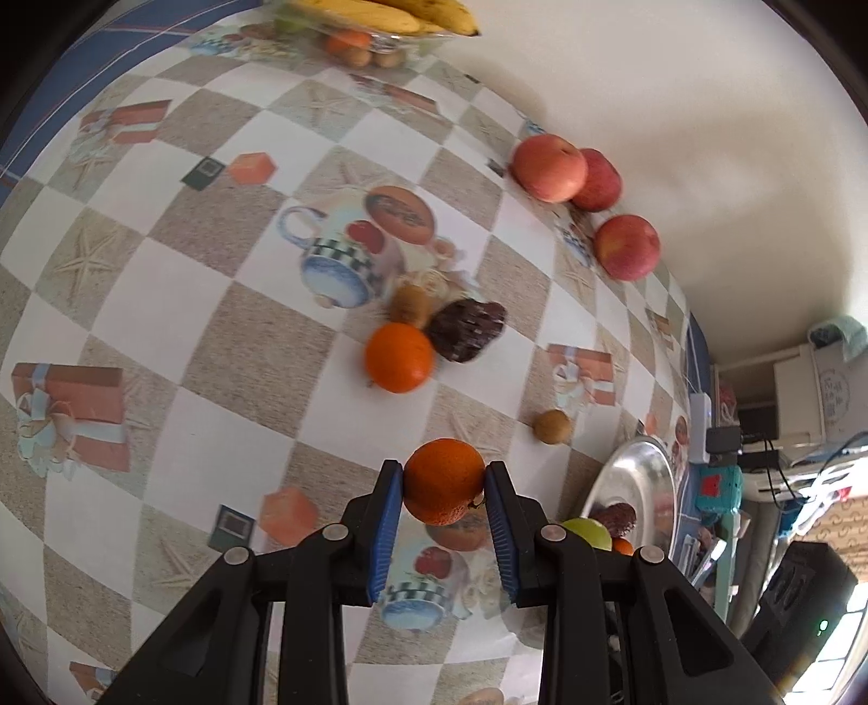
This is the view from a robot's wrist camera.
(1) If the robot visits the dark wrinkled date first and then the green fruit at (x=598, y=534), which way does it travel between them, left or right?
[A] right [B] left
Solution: A
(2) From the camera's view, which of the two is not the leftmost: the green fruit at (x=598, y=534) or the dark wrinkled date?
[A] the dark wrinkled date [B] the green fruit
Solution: B
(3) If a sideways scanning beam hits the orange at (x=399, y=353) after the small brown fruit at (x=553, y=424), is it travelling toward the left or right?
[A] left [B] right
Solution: A
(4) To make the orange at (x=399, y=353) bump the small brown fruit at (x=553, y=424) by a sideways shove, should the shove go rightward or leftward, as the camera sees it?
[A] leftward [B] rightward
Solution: B
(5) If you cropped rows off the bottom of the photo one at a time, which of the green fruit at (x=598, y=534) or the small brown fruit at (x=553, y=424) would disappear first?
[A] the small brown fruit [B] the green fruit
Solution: B
